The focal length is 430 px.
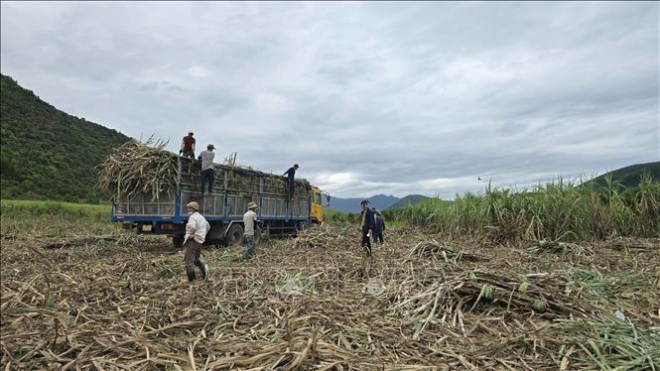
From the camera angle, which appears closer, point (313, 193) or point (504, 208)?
point (504, 208)

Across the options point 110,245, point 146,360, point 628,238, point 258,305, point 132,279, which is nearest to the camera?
point 146,360

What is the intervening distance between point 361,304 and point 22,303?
3.74 m

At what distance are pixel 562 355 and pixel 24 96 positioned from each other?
201ft

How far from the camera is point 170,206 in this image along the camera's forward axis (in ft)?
37.3

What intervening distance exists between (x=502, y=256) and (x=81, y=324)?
7.23 metres

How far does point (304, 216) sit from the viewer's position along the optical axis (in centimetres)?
1833

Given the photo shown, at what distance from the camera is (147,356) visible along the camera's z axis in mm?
3582

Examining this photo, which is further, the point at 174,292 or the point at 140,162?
the point at 140,162

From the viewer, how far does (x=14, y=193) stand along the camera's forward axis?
33812 millimetres

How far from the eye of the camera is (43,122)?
46.7m

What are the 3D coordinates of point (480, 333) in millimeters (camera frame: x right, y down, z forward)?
(1455, 1431, 4188)

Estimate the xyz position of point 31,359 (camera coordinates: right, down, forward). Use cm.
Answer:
(-247, 144, 359)

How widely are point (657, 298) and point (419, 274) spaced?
109 inches

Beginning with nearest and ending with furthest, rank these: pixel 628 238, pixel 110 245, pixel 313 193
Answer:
pixel 628 238 < pixel 110 245 < pixel 313 193

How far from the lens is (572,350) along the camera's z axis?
3.60m

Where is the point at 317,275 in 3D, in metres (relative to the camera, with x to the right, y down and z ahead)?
(-0.19, 1.32, 6.39)

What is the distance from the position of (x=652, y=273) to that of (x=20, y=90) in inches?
2446

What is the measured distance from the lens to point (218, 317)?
4660mm

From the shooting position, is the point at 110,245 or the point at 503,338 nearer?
the point at 503,338

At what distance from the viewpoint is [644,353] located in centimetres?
338

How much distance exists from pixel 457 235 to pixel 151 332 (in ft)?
34.7

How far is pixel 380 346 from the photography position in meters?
3.89
